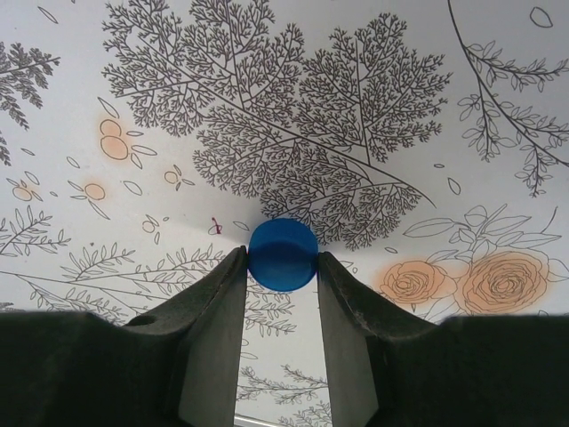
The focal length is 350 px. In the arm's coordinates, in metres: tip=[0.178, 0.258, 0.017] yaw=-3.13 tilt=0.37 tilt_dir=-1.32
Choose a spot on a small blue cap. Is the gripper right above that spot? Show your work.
Small blue cap: at (282, 253)
Where the gripper would land: (282, 257)
Gap right in the image ≈ 0.001 m
Gap up in the image ≈ 0.008 m
Image right, in the arm's axes = (cos(yaw), sin(yaw)) = (cos(-3.13), sin(-3.13)) = (-1.000, -0.012)
Image up, in the arm's axes = (-sin(yaw), cos(yaw)) = (0.012, -1.000)
Move = gap right × image right + gap up × image up = 0.001 × (-1.000, -0.012) + 0.008 × (0.012, -1.000) = (-0.001, -0.008) m
New position = tip + move = (0.178, 0.258) + (-0.001, -0.008) = (0.177, 0.250) m
Distance to move = √((-0.001)² + (-0.008)²) = 0.008 m
Lined up (within 0.02 m)? 0.008 < 0.02, so yes
